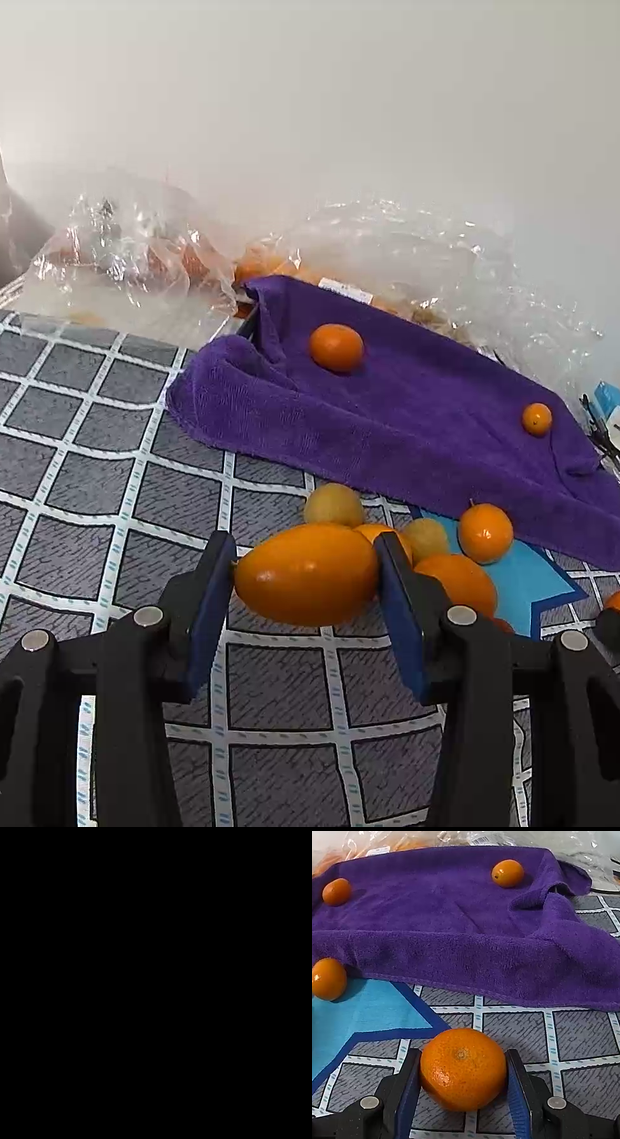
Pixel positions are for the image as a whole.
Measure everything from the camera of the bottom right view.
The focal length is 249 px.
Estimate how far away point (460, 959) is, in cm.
14.8
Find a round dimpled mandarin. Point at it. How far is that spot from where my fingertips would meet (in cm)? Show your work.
Where the fingertips would meet: pixel (465, 1061), depth ≈ 12.9 cm
Round dimpled mandarin: pixel (463, 1068), depth ≈ 9.7 cm
Forward = object depth − fingertip depth = 9.7 − 12.9 = -3.2 cm
Right of the fingertips ≈ -0.1 cm
Down from the fingertips ≈ -0.6 cm
Distance = √(forward² + right² + down²) = √((-3.2)² + (-0.1)² + (-0.6)²) = 3.3 cm
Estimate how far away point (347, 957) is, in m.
0.173
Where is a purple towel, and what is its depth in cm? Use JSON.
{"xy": [441, 918], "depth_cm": 21.4}
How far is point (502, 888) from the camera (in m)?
0.251
